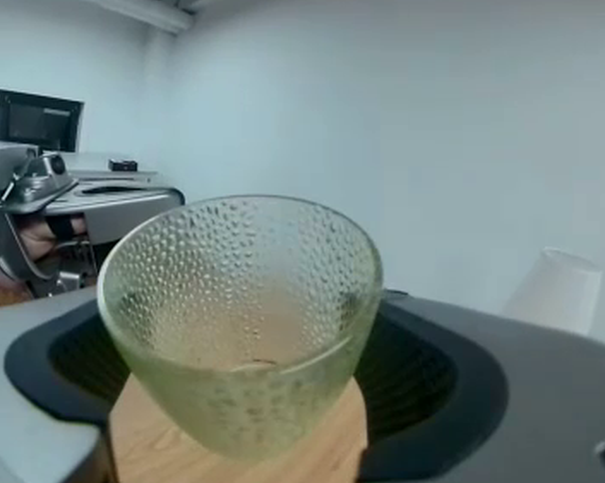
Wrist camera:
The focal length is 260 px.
[INFO] real distance the spot at pixel (347, 189) to the spot at pixel (149, 95): 2.28 m
[INFO] the spot at pixel (119, 131) depth value: 2.21 m
[INFO] additional distance the spot at pixel (149, 95) beyond the spot at pixel (347, 189): 0.74 m
